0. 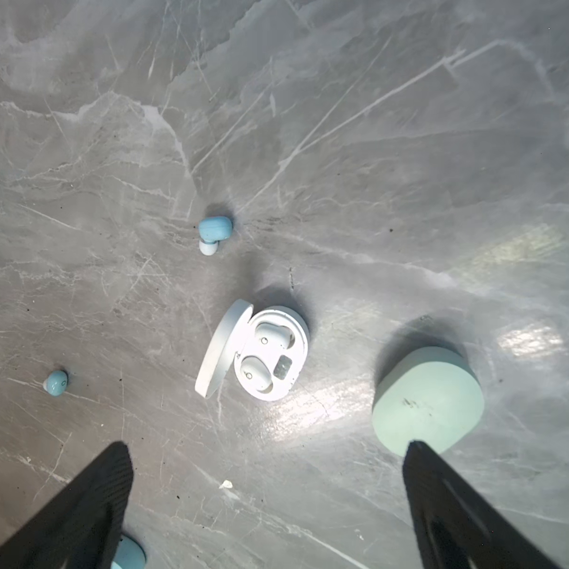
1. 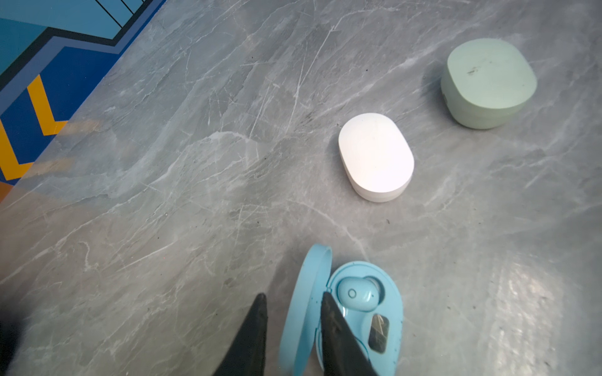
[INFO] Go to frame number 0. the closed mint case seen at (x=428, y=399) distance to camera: 15.9 centimetres.
